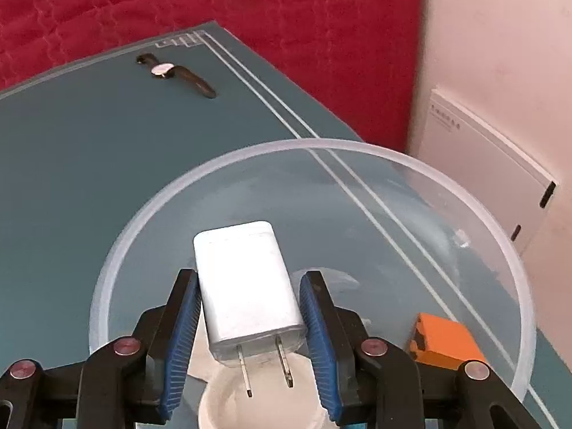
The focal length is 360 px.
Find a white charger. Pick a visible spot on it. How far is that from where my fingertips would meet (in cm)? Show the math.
Where the fingertips would meet: at (250, 286), depth ≈ 12.9 cm
White charger: at (247, 284), depth ≈ 11.0 cm
Ahead = object depth − fingertip depth = 11.0 − 12.9 = -1.9 cm
Right of the fingertips ≈ -0.1 cm
Down from the fingertips ≈ -0.6 cm
Distance = √(ahead² + right² + down²) = √((-1.9)² + (-0.1)² + (-0.6)²) = 2.0 cm
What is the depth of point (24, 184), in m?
0.293
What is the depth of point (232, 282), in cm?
11.0
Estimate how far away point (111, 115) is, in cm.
36.5
